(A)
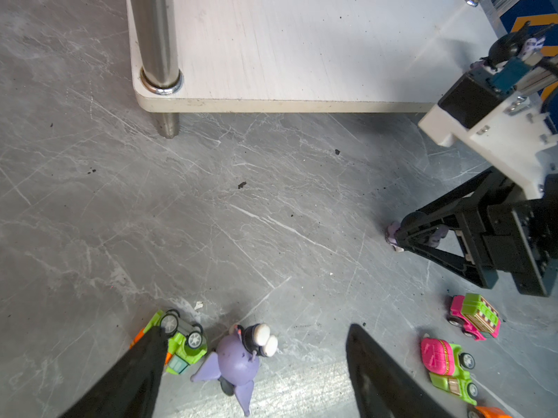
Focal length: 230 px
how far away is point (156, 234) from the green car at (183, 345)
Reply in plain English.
The green car at (183, 345) and point (156, 234) are 0.089 m apart.
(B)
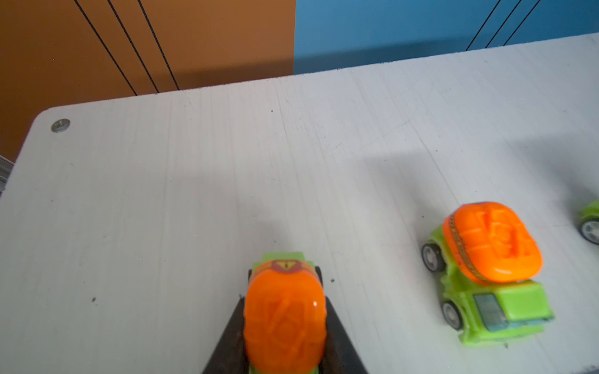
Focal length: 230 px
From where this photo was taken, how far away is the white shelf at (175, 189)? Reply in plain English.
The depth of the white shelf at (175, 189) is 0.136 m.
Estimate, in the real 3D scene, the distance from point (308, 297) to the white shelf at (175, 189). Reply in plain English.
Measured point to point, point (308, 297) and the white shelf at (175, 189) are 0.105 m apart.
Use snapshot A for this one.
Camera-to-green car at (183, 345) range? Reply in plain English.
The green car at (183, 345) lies at roughly 0.166 m from the camera.
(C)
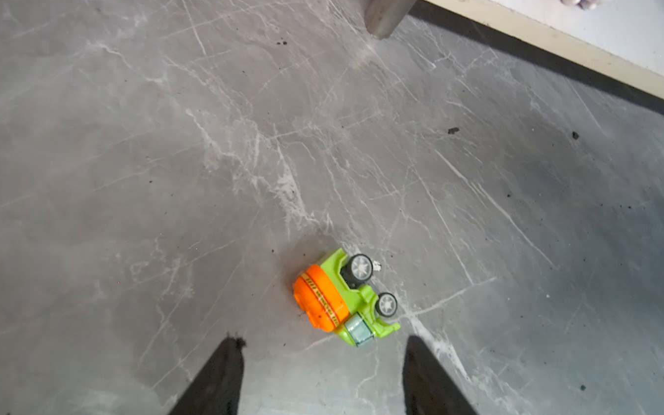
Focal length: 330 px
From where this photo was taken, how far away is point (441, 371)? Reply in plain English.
In camera coordinates, point (441, 371) has a depth of 0.083 m.
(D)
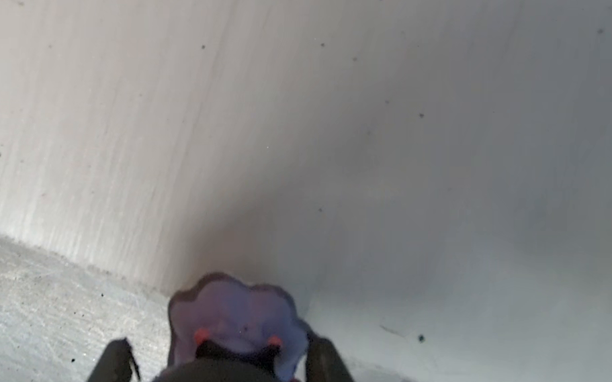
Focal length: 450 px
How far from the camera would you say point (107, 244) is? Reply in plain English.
As far as I can tell, point (107, 244) is 0.107 m from the camera.
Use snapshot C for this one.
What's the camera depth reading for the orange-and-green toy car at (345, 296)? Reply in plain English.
The orange-and-green toy car at (345, 296) is at a depth of 0.173 m.
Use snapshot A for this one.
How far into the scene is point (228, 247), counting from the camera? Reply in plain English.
The estimated depth of point (228, 247) from the camera is 0.222 m.
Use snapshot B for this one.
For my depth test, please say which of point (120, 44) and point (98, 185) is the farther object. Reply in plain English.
Given point (120, 44) and point (98, 185), the farther one from the lens is point (120, 44).
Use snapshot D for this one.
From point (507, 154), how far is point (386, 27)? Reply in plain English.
The distance from point (507, 154) to point (386, 27) is 0.041 m.
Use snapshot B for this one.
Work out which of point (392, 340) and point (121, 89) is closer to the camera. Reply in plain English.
Of point (392, 340) and point (121, 89), nearest the camera position is point (392, 340).
